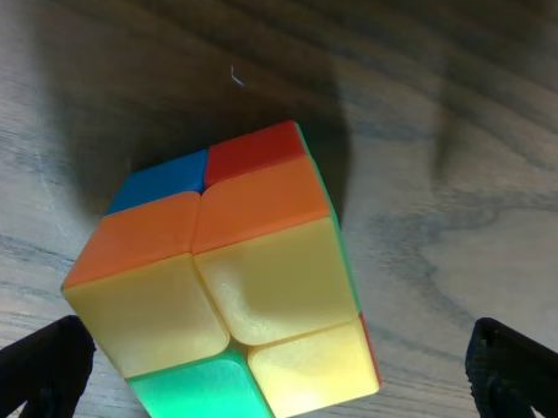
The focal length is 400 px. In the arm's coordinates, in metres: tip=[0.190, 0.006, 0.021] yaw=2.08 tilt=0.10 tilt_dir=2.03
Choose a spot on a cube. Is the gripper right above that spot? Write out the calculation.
Cube: at (210, 281)
Where the gripper would land: (269, 338)
Error right in the image ≈ -0.011 m
Error up in the image ≈ 0.027 m
Image right, in the arm's axes = (cos(yaw), sin(yaw)) = (cos(2.08), sin(2.08)) = (-0.487, 0.873)
Image up, in the arm's axes = (-sin(yaw), cos(yaw)) = (-0.873, -0.487)
Move = error right · image right + error up · image up = -0.011 · (-0.487, 0.873) + 0.027 · (-0.873, -0.487) = (-0.018, -0.023) m
New position = tip + move = (0.190, 0.006) + (-0.018, -0.023) = (0.172, -0.017) m
Distance to move = √((-0.018)² + (-0.023)²) = 0.029 m
Lined up (within 0.02 m)? 0.029 ≥ 0.02, so no
